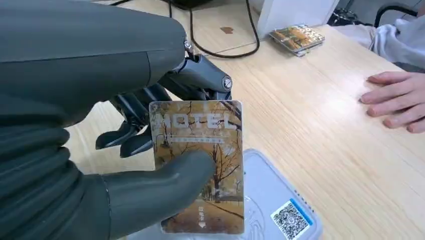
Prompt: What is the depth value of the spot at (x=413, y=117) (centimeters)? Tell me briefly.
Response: In camera coordinates, the spot at (x=413, y=117) has a depth of 28 cm.

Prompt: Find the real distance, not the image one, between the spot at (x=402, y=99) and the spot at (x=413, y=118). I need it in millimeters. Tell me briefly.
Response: From the spot at (x=402, y=99) to the spot at (x=413, y=118) it is 27 mm.

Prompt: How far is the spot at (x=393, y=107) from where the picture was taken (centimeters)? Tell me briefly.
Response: The camera sees the spot at (x=393, y=107) at a depth of 28 cm.

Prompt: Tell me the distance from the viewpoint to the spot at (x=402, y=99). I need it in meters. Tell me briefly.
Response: The spot at (x=402, y=99) is at a depth of 0.29 m.

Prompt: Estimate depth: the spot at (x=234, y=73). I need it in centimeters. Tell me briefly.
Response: The spot at (x=234, y=73) lies at roughly 30 cm from the camera.

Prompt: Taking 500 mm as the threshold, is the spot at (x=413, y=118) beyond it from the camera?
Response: No

